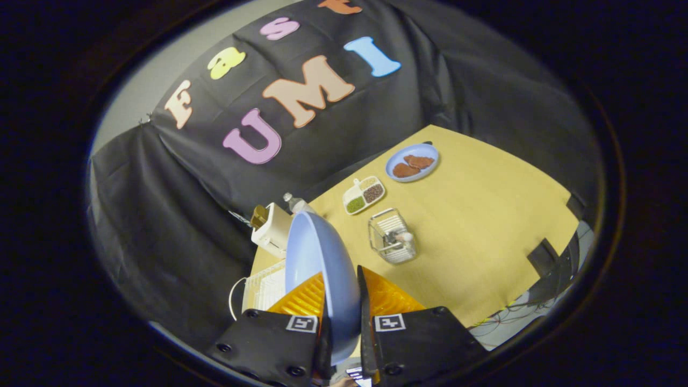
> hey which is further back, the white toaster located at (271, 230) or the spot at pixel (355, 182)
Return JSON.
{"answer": "spot at pixel (355, 182)"}
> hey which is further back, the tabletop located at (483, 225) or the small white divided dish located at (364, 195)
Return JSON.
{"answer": "small white divided dish"}
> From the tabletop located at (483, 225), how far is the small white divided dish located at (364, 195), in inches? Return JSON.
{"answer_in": 16.4}
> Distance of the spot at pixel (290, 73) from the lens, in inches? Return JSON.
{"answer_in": 22.2}
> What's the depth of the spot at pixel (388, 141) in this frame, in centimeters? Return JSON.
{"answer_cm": 81.4}
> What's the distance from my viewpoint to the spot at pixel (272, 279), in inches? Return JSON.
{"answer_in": 22.0}
